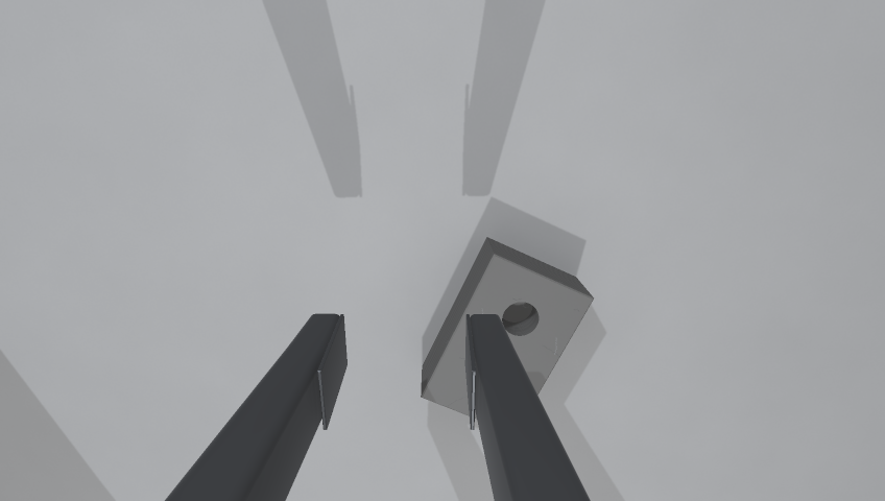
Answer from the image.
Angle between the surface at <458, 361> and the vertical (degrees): 90 deg
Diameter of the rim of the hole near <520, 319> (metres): 0.013 meters
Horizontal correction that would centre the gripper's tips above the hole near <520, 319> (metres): 0.041 meters
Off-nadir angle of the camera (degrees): 16 deg
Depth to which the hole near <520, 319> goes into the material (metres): 0.012 meters
